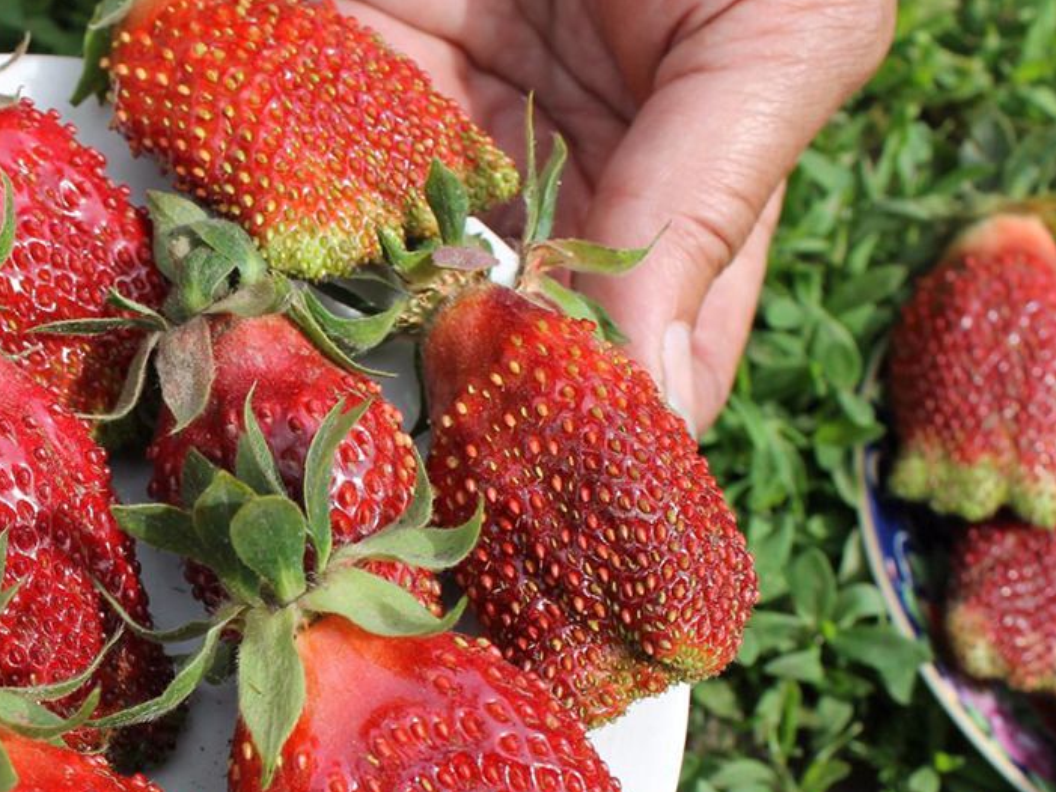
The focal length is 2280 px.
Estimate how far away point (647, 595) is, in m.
0.32
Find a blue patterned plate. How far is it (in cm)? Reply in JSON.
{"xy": [913, 615], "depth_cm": 49.2}
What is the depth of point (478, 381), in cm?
32.9
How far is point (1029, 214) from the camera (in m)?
0.50
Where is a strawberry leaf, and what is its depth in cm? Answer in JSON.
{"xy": [270, 682], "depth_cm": 29.4}
